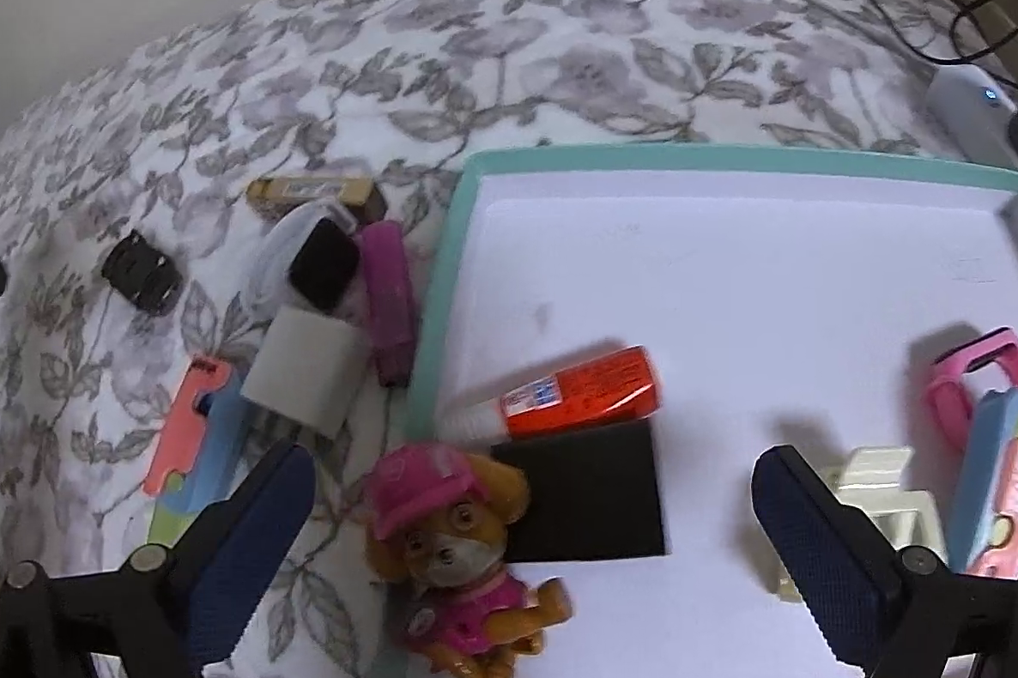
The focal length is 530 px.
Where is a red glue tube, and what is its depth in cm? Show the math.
Location: (616, 385)
Edge pixels: (445, 417), (656, 379)
Size in the image = √((656 - 445)² + (417 - 379)²) = 214 px
Physical size ≈ 7.3 cm
Distance = focal length · physical size / size in the image = 530 · 7.3 / 214 = 18.1 cm
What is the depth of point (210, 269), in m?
0.255
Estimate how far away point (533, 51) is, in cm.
30.5
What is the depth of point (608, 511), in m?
0.139
